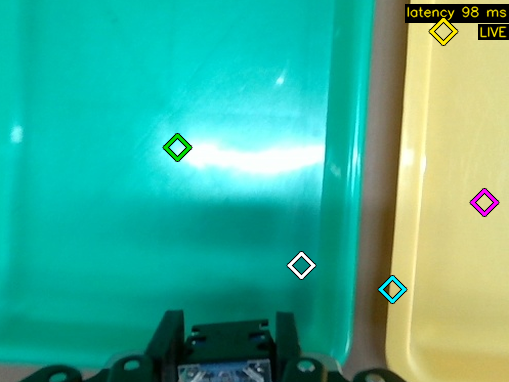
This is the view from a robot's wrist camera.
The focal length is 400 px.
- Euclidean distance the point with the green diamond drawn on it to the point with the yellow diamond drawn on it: 18.9 cm.
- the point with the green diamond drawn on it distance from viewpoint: 26.2 cm.
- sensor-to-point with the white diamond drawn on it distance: 26.1 cm.
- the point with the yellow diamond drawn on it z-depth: 25.5 cm.
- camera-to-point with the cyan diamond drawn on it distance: 23.3 cm.
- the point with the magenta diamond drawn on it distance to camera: 25.7 cm.
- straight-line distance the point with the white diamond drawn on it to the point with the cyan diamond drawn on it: 5.9 cm.
